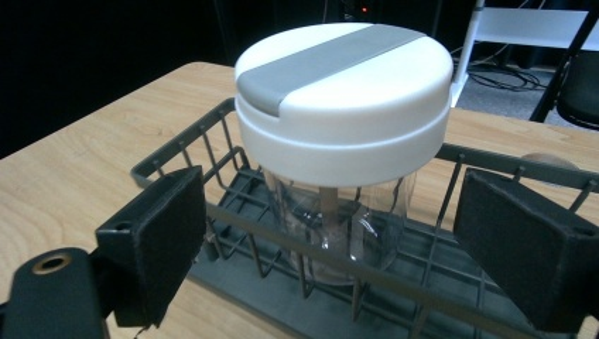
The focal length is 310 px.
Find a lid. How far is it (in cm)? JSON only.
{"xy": [344, 81], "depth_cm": 9.5}
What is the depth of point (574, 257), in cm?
6.0
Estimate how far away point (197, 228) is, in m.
0.087
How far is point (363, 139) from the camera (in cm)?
9.2
